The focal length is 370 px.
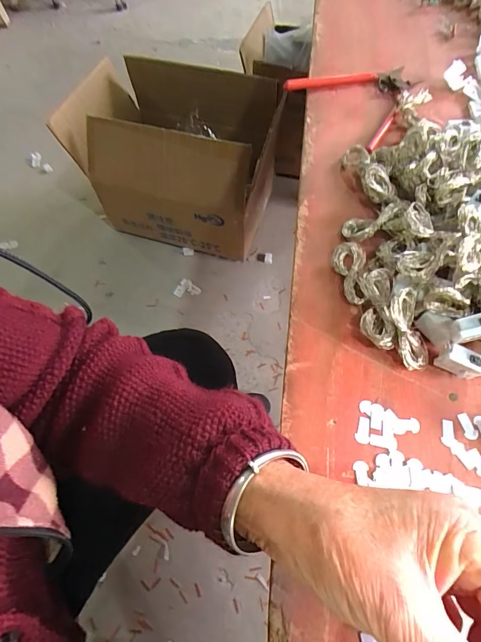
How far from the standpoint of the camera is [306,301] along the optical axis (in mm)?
294

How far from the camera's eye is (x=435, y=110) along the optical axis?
1.299 ft

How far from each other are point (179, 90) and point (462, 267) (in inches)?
34.81

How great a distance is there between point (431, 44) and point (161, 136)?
0.51 m

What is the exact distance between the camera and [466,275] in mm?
255

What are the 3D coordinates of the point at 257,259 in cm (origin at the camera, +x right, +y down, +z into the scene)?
(4.5, -16.4, 97.5)

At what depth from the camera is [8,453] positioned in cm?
21.2

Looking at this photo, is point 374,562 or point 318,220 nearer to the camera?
point 374,562

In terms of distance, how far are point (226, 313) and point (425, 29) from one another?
627 mm

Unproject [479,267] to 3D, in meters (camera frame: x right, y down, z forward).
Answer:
(0.170, -0.038, 0.261)

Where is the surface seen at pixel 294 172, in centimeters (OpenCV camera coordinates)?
(16.1, -44.4, 109.2)

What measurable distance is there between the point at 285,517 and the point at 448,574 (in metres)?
0.07

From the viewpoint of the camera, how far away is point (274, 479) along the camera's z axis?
0.587 ft

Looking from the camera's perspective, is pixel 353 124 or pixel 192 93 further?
pixel 192 93

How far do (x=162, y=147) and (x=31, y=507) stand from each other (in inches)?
29.10

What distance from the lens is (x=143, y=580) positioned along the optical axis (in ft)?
2.19

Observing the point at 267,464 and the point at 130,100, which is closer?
the point at 267,464

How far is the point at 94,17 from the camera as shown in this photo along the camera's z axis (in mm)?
1607

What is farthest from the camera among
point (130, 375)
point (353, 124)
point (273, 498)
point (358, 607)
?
point (353, 124)

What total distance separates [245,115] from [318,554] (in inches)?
36.67

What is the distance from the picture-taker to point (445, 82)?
1.353 ft

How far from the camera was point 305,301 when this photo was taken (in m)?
0.29

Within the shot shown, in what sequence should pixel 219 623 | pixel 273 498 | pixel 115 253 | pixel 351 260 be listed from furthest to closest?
pixel 115 253, pixel 219 623, pixel 351 260, pixel 273 498
